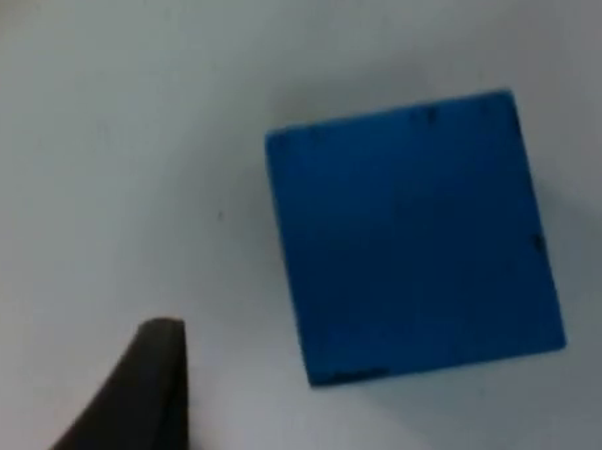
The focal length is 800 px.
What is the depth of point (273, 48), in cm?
21.8
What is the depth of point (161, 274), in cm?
21.2
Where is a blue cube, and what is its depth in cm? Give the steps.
Position in the image: (412, 232)
Opposite edges: (391, 111), (436, 368)
Size in pixels = √((436 − 391)² + (368 − 111)²) = 261 px
Real size ≈ 5.1 cm
Distance = focal length × real size / size in pixels = 800 × 5.1 / 261 = 15.6 cm
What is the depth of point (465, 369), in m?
0.207
